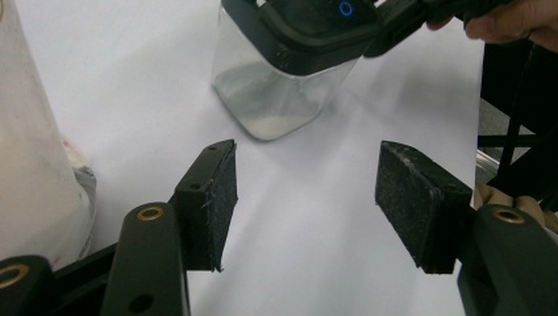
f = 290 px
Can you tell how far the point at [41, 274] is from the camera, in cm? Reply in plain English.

Looks like 5.4 cm.

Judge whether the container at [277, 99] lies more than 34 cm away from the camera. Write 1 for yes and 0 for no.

0

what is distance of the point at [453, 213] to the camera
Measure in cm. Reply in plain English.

Estimated at 7.3 cm.

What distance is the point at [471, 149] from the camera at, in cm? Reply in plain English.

About 26.1 cm from the camera.

